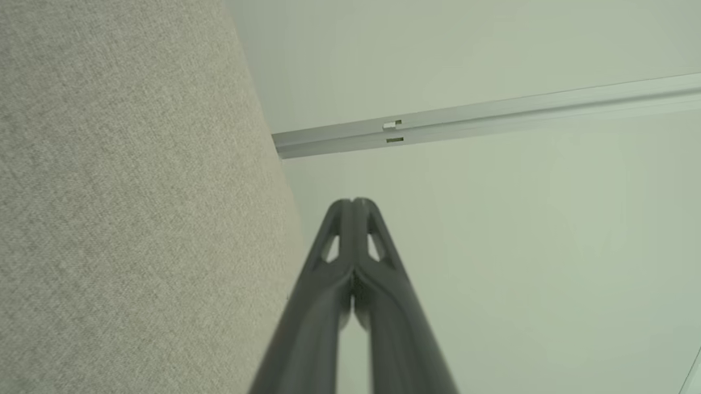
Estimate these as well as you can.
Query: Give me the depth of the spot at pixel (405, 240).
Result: About 0.933 metres.
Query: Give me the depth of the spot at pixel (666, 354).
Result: About 1.099 metres.
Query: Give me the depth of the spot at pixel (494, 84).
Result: About 0.708 metres.
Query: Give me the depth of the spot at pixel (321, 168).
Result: About 0.844 metres.
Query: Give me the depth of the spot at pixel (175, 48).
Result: About 0.257 metres.
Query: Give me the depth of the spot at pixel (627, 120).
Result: About 0.737 metres.
